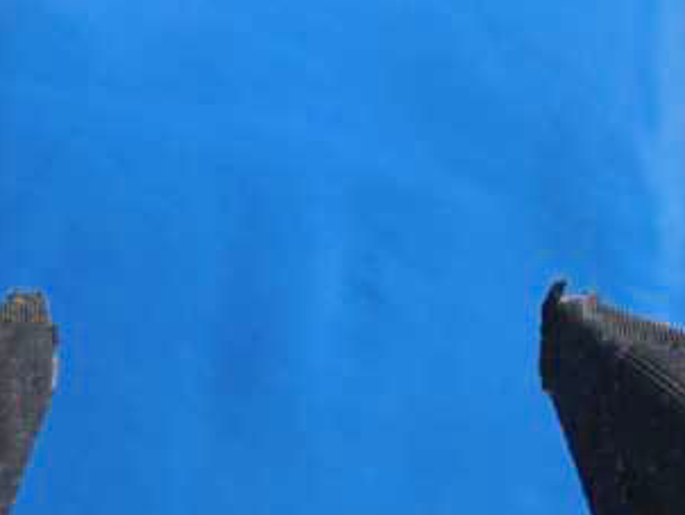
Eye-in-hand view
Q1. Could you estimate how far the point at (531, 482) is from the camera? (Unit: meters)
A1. 0.326m.

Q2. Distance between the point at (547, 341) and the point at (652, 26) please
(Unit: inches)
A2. 9.5in.

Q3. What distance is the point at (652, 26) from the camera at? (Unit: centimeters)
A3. 38.8cm.

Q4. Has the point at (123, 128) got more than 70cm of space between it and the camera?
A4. No.

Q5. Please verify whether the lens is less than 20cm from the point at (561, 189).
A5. No.

